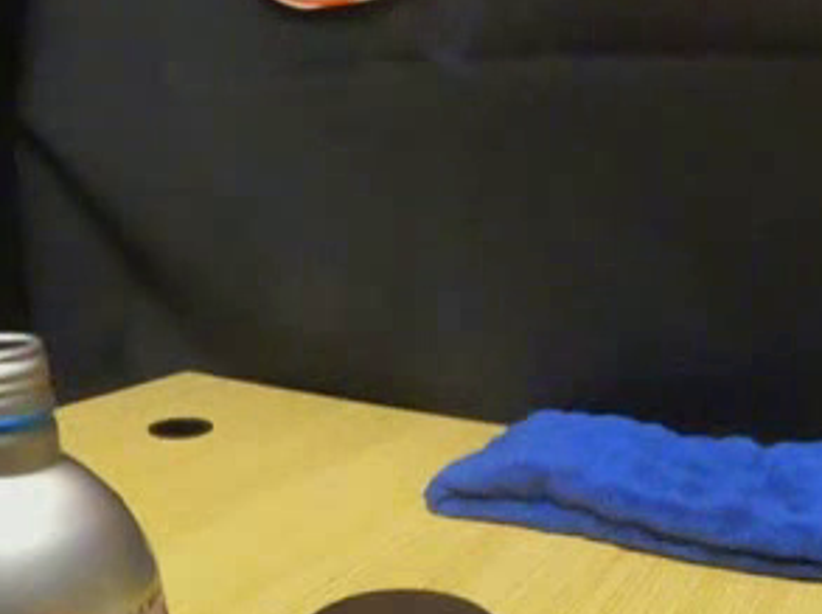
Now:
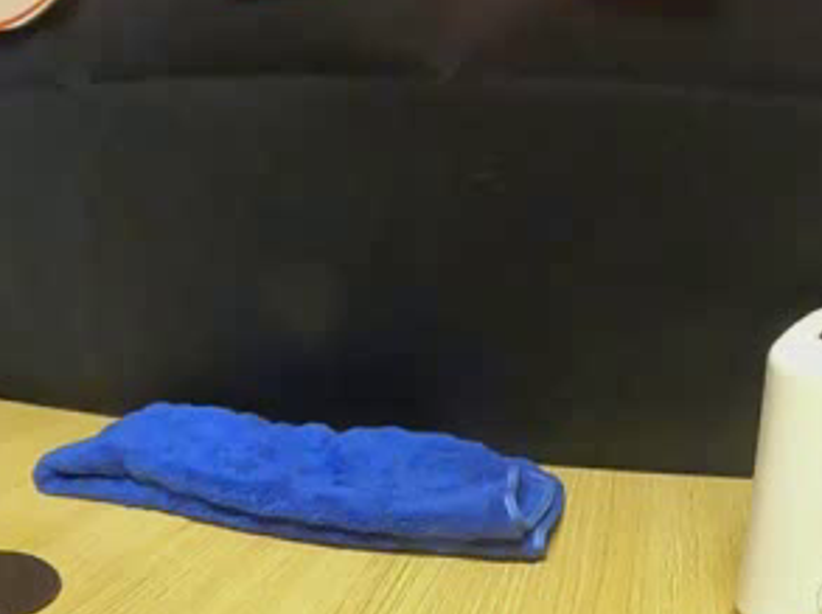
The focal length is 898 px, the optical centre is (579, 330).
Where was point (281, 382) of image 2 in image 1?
[677, 389]
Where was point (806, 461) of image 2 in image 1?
out of view
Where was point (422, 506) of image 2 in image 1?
out of view
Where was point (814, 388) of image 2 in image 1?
out of view
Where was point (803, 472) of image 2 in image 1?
out of view
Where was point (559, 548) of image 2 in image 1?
out of view
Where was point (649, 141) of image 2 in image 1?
out of view
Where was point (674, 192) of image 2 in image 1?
out of view
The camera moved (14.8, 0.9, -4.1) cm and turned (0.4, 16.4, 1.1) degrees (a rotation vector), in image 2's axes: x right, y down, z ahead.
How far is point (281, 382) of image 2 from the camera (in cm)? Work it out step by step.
In image 1: (677, 389)
Lens distortion: too large to triangulate
Depth by eye ≈ 72.2 cm
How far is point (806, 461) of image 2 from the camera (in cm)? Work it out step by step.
In image 1: out of view, so can't triangulate
Depth by eye ≈ 40.6 cm
